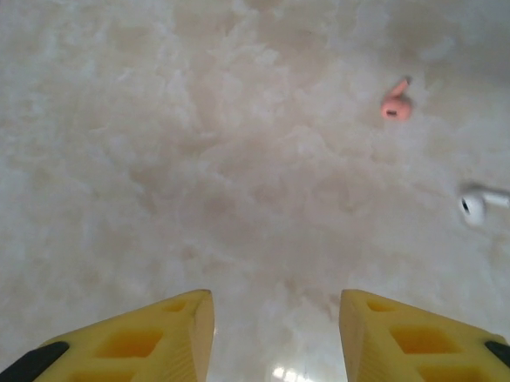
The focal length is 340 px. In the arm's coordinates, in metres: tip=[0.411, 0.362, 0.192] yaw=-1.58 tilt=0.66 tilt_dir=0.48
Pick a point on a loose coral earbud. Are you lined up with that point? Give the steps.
Loose coral earbud: pixel (396, 103)
Going straight down, the gripper lands at: (355, 249)
Error right in the picture ≈ 0.034 m
Error up in the picture ≈ 0.105 m
Picture right, in the arm's axes = (cos(yaw), sin(yaw)) = (cos(-1.58), sin(-1.58)) = (-0.009, -1.000)
Picture up, in the arm's axes = (-sin(yaw), cos(yaw)) = (1.000, -0.009)
Move = error right * picture right + error up * picture up = 0.034 * (-0.009, -1.000) + 0.105 * (1.000, -0.009) = (0.105, -0.035) m
New position = tip + move = (0.411, 0.362) + (0.105, -0.035) = (0.516, 0.327) m
Distance to move = sqrt(0.105^2 + (-0.035)^2) = 0.111 m
Lined up (within 0.02 m)? 0.111 >= 0.02, so no
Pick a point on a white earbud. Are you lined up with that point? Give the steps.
White earbud: pixel (481, 204)
Going straight down, the gripper lands at: (355, 249)
Error right in the picture ≈ 0.085 m
Error up in the picture ≈ 0.032 m
Picture right, in the arm's axes = (cos(yaw), sin(yaw)) = (cos(-1.58), sin(-1.58)) = (-0.009, -1.000)
Picture up, in the arm's axes = (-sin(yaw), cos(yaw)) = (1.000, -0.009)
Move = error right * picture right + error up * picture up = 0.085 * (-0.009, -1.000) + 0.032 * (1.000, -0.009) = (0.031, -0.085) m
New position = tip + move = (0.411, 0.362) + (0.031, -0.085) = (0.442, 0.277) m
Distance to move = sqrt(0.031^2 + (-0.085)^2) = 0.090 m
Lined up (within 0.02 m)? 0.090 >= 0.02, so no
